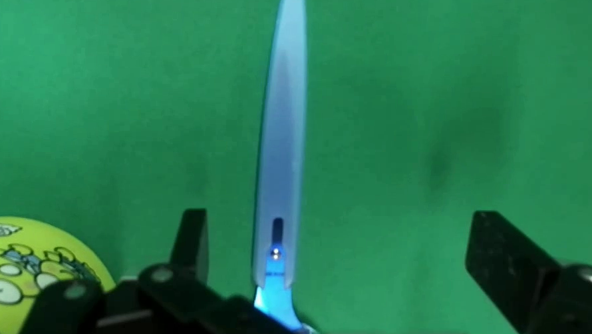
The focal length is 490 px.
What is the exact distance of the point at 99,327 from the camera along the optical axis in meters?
0.103

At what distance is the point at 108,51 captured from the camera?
168mm

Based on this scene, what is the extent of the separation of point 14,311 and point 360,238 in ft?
0.418

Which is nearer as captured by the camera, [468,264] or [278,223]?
[468,264]

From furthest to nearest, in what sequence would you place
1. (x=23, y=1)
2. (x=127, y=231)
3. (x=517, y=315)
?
(x=127, y=231) > (x=23, y=1) > (x=517, y=315)

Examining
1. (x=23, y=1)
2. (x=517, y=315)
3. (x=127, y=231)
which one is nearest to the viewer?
(x=517, y=315)

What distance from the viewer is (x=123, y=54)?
169 millimetres

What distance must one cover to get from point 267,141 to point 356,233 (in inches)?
2.06

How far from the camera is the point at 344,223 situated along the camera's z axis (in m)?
0.197

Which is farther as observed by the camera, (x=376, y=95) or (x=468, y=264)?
(x=376, y=95)

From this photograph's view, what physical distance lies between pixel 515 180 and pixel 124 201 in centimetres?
15.5

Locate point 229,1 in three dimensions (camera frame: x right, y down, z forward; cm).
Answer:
(-2.4, -5.9, 17.3)

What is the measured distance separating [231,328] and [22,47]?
132 millimetres

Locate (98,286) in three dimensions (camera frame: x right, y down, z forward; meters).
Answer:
(-0.045, 0.027, 0.107)

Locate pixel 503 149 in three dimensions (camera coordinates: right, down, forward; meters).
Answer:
(0.082, -0.007, 0.203)

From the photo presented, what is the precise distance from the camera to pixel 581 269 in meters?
0.125

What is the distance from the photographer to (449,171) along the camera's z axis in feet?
0.658

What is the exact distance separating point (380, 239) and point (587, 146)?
92 millimetres

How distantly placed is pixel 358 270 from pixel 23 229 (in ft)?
0.416

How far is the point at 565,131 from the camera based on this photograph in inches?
8.13

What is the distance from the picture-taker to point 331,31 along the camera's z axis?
0.595 ft

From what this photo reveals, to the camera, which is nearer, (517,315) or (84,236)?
(517,315)

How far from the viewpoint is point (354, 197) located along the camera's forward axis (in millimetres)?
195
